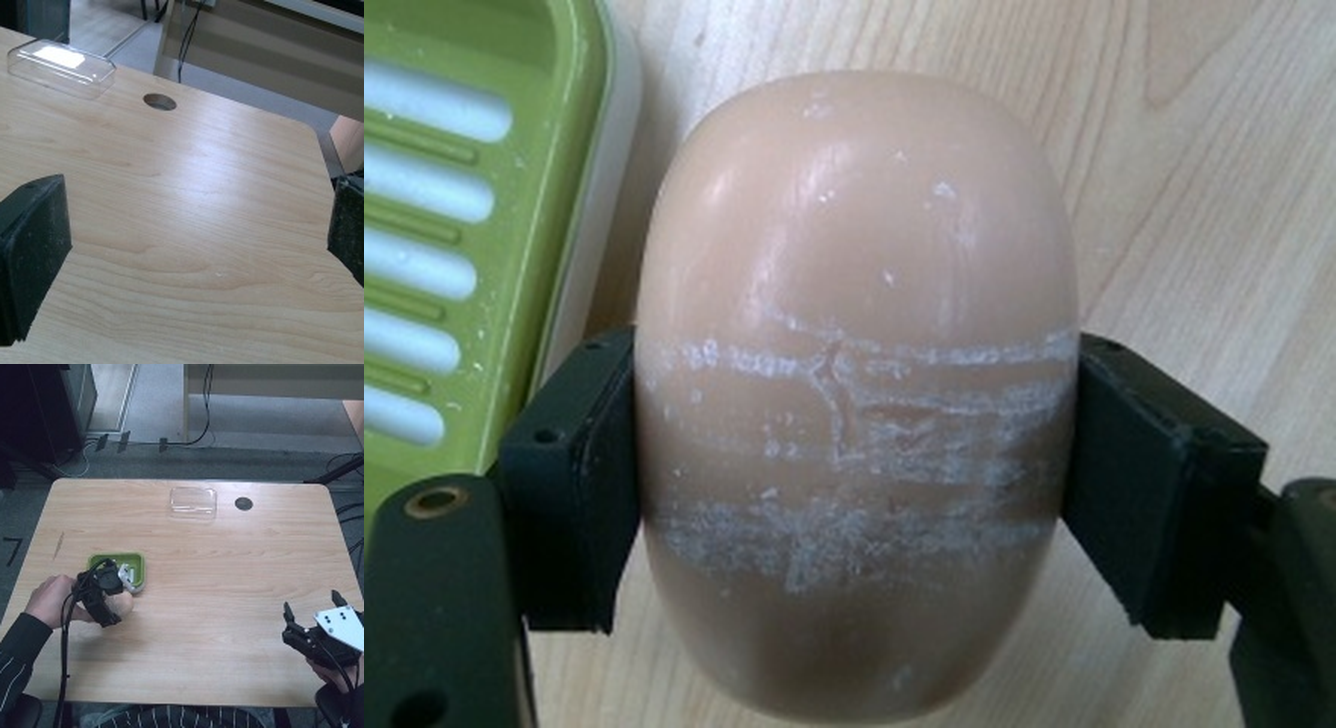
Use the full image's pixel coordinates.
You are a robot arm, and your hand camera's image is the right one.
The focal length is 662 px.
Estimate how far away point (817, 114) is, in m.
0.07
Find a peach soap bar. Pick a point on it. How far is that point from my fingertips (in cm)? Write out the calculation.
Where the fingertips would meet: pixel (836, 375), depth ≈ 11.2 cm
Peach soap bar: pixel (857, 377), depth ≈ 6.8 cm
Forward = object depth - fingertip depth = 6.8 - 11.2 = -4.4 cm
Right of the fingertips ≈ -0.2 cm
Down from the fingertips ≈ -0.1 cm
Distance = √(forward² + right² + down²) = √((-4.4)² + (-0.2)² + (-0.1)²) = 4.4 cm
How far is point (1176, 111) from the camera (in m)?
0.14
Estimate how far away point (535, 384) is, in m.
0.12
